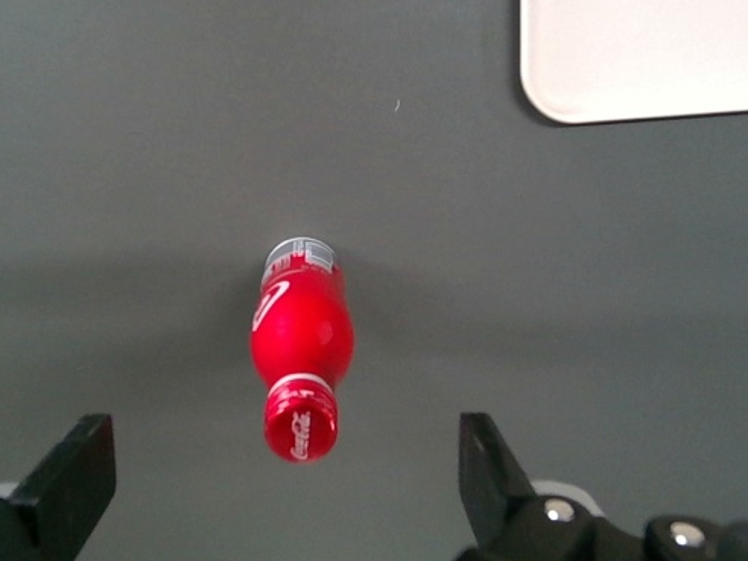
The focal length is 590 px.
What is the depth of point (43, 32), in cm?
35.4
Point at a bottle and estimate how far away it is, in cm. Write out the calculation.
Position in the image: (301, 344)
Edge pixels: (251, 349), (351, 349)
Size in pixels = 351 - 251 = 100 px
Actual size ≈ 4.8 cm
Distance from the camera = focal length * actual size / size in pixels = 590 * 4.8 / 100 = 28.3 cm
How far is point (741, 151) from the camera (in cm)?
38.4
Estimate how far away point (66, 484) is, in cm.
11.4
